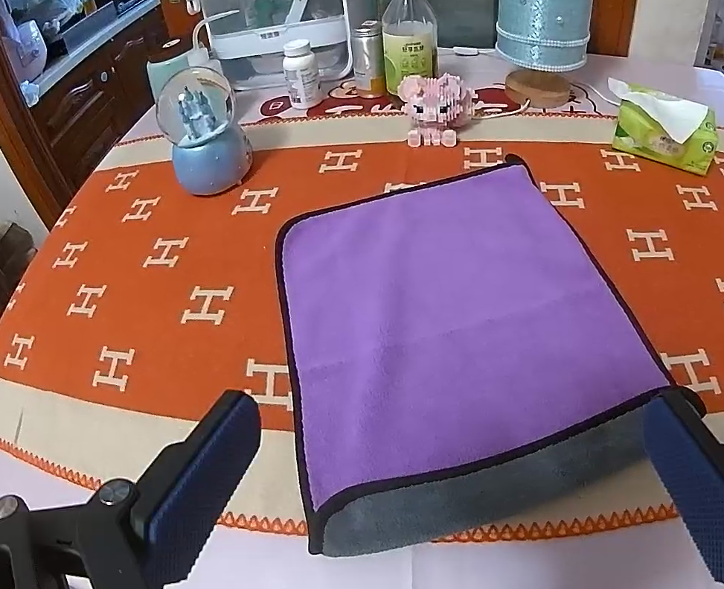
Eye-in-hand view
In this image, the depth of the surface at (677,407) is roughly 0.09 m.
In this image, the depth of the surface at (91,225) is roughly 0.56 m.
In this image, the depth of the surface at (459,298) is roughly 0.38 m.
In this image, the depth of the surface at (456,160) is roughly 0.52 m.
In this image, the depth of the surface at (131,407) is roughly 0.37 m.
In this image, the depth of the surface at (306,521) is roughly 0.29 m.
